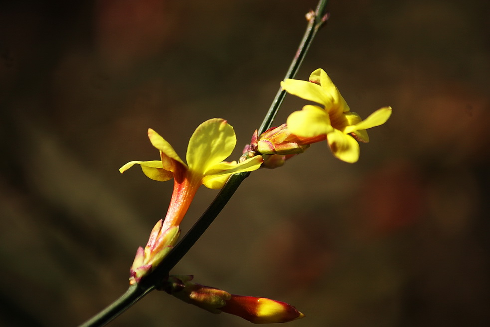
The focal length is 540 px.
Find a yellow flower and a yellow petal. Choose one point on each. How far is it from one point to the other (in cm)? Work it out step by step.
Yellow flower: at (186, 182), depth ≈ 8.9 cm
Yellow petal: at (229, 169), depth ≈ 8.3 cm
Gap in the image plane ≈ 0.7 cm
Depth gap = 8.9 - 8.3 = 0.6 cm
Distance = sqrt(gap in the image plane^2 + depth gap^2) = sqrt(0.7^2 + 0.6^2) = 0.9 cm
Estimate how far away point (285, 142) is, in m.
0.08
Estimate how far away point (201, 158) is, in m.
0.09
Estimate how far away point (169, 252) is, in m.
0.08
